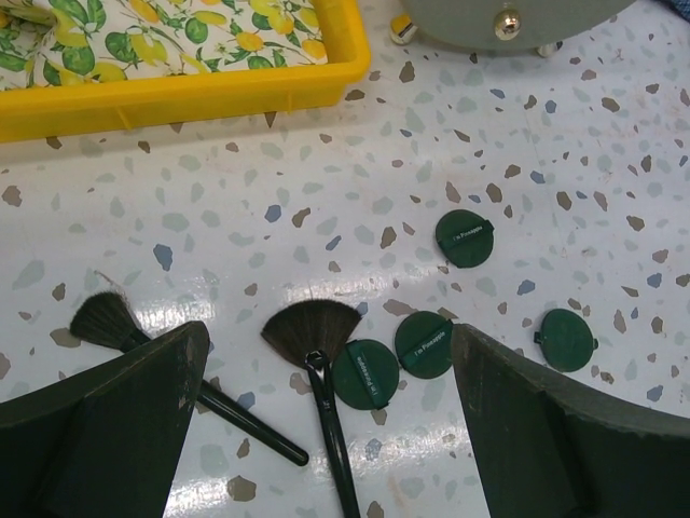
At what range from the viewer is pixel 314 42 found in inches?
13.90

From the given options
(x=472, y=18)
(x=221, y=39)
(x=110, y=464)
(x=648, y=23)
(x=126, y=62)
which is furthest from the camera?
(x=648, y=23)

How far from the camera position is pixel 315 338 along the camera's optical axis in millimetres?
310

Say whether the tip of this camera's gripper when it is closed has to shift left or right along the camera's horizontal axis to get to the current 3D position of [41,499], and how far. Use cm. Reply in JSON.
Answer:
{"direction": "left", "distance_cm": 4.3}

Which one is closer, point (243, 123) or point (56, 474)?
point (56, 474)

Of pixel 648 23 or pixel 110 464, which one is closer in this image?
pixel 110 464

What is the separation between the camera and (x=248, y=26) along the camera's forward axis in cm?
34.0

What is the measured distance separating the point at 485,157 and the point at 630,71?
21.2cm

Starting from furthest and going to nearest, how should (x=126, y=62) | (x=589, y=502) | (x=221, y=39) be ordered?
1. (x=221, y=39)
2. (x=126, y=62)
3. (x=589, y=502)

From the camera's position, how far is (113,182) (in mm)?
321

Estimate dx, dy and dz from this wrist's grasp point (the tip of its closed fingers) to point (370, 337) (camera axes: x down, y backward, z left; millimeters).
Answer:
(34, -181, -23)

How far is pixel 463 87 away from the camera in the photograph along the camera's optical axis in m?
0.400

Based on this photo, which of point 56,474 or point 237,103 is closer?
point 56,474

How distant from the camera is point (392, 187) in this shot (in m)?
0.363

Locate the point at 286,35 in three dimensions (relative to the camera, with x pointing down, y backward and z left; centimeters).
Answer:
(-18.9, -34.8, 5.5)

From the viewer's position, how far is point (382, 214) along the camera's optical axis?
355 mm

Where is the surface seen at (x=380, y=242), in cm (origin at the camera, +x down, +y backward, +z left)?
(-1.7, -34.9, -2.3)

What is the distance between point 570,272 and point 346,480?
0.854 feet

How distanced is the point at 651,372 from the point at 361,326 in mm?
264

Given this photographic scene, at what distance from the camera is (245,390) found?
0.304 m

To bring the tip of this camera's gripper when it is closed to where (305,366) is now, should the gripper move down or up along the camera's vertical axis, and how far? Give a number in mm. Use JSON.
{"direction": "down", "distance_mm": 51}

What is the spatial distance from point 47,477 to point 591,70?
0.529 m

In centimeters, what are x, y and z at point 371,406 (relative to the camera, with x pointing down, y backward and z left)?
(10.6, -31.1, -1.4)

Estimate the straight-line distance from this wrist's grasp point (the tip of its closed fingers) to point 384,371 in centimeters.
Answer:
18.3

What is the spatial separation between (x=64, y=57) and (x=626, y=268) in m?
0.482

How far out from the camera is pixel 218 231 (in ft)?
1.072

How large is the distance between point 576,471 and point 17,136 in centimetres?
39.3
